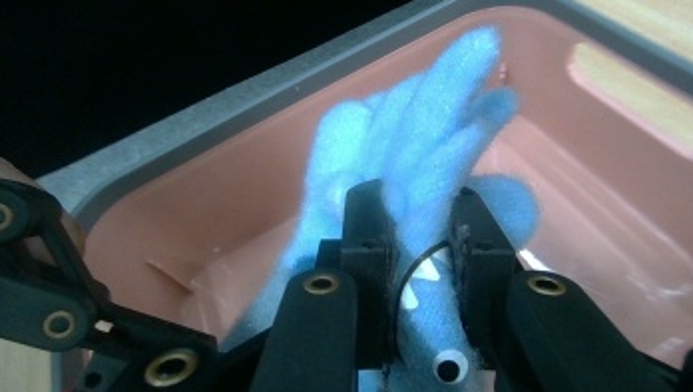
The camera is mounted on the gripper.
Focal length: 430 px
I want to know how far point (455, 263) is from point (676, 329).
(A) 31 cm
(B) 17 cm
(B) 17 cm
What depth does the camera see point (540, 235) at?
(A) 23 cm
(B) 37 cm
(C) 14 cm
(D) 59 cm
(A) 23 cm
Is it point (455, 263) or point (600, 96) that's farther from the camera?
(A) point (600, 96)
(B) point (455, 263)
(A) point (600, 96)
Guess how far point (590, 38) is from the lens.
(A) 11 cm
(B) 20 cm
(B) 20 cm
